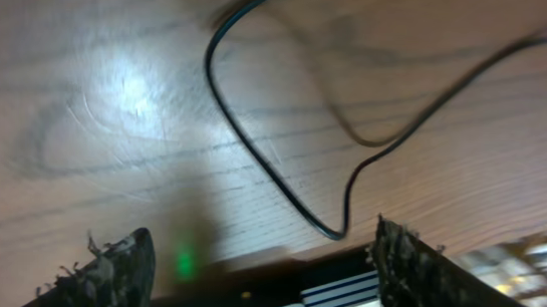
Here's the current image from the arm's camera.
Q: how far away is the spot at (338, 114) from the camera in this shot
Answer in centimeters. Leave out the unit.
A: 18.3
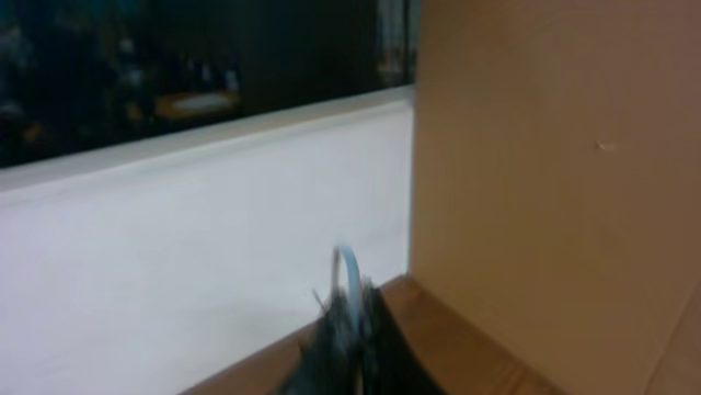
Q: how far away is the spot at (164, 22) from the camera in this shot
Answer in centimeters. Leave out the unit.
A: 72.6
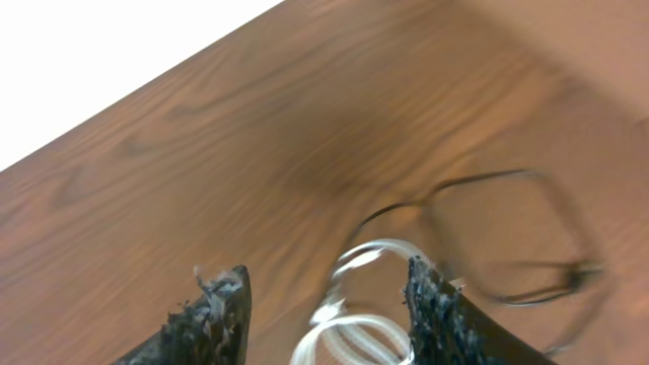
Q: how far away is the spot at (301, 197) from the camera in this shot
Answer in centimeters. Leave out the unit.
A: 34.6
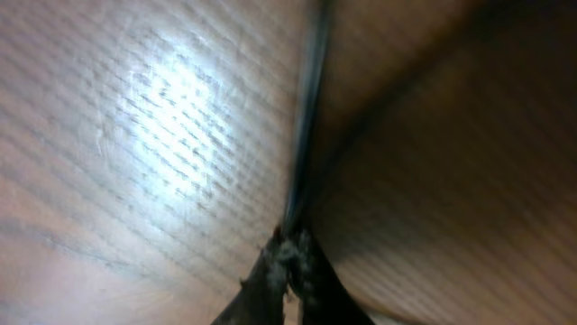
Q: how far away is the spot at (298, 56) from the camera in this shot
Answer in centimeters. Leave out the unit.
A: 6.9
